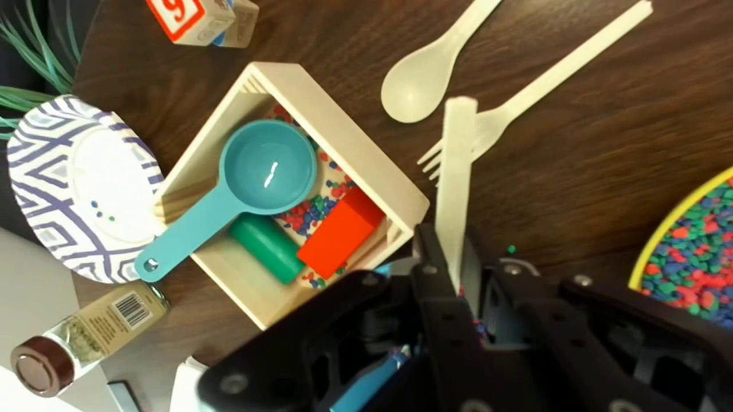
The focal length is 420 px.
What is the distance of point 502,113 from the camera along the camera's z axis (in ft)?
0.83

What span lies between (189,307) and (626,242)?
351 mm

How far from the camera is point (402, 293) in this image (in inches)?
4.89

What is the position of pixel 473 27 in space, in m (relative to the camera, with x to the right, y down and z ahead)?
(0.060, -0.105, 0.244)

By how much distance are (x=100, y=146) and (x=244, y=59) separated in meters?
0.16

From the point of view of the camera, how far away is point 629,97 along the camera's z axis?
24.1 cm

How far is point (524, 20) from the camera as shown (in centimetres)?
24.3

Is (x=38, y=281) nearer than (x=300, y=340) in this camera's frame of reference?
No

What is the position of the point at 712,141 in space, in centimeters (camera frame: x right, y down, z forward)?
(19.3, -3.7, 23.6)

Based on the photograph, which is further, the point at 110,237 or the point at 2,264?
the point at 2,264

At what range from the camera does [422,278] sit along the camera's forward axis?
0.404 ft

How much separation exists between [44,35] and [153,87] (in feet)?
2.67

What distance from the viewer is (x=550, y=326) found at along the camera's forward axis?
0.09 metres

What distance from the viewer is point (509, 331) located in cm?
11.1

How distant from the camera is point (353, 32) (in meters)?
0.27

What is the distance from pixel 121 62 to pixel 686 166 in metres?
0.39

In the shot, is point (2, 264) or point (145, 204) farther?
point (2, 264)

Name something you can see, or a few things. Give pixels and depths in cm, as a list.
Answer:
- wooden box (342, 134): 25.7 cm
- green cylinder (266, 247): 30.5 cm
- pale fork (529, 94): 24.6 cm
- patterned bowl (109, 166): 35.7 cm
- red block (341, 232): 27.3 cm
- jar (103, 332): 32.4 cm
